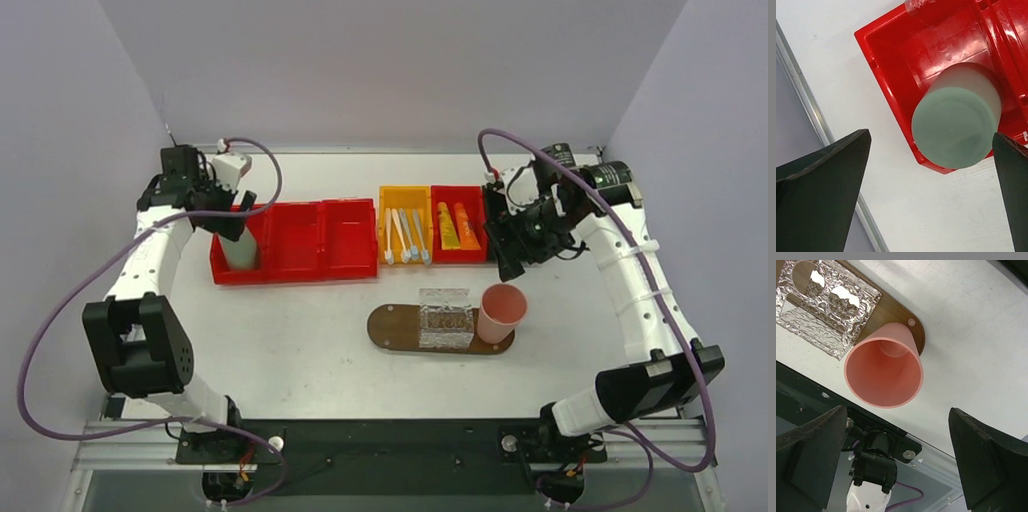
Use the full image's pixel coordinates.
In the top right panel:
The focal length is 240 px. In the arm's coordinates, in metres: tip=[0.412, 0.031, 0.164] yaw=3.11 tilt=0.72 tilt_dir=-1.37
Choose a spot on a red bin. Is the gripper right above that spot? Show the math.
Red bin: at (897, 46)
Going straight down, the gripper lands at: (937, 128)
Error right in the image ≈ -0.074 m
Error up in the image ≈ 0.066 m
Image right, in the arm's axes = (cos(yaw), sin(yaw)) = (cos(3.11), sin(3.11)) = (-1.000, 0.032)
Image up, in the arm's axes = (-sin(yaw), cos(yaw)) = (-0.032, -1.000)
Move = error right × image right + error up × image up = -0.074 × (-1.000, 0.032) + 0.066 × (-0.032, -1.000) = (0.072, -0.068) m
Goal = tip + move = (0.412, 0.031) + (0.072, -0.068) = (0.484, -0.037) m
Distance to move = √(0.072² + (-0.068)²) = 0.099 m
Lined up (within 0.02 m)? 0.099 ≥ 0.02, so no
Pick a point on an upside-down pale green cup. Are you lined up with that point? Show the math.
Upside-down pale green cup: at (956, 115)
Going straight down, the gripper lands at: (937, 128)
Error right in the image ≈ 0.013 m
Error up in the image ≈ 0.009 m
Image right, in the arm's axes = (cos(yaw), sin(yaw)) = (cos(3.11), sin(3.11)) = (-1.000, 0.032)
Image up, in the arm's axes = (-sin(yaw), cos(yaw)) = (-0.032, -1.000)
Move = error right × image right + error up × image up = 0.013 × (-1.000, 0.032) + 0.009 × (-0.032, -1.000) = (-0.013, -0.009) m
Goal = tip + move = (0.412, 0.031) + (-0.013, -0.009) = (0.399, 0.022) m
Distance to move = √((-0.013)² + (-0.009)²) = 0.016 m
Lined up (within 0.02 m)? 0.016 < 0.02, so yes
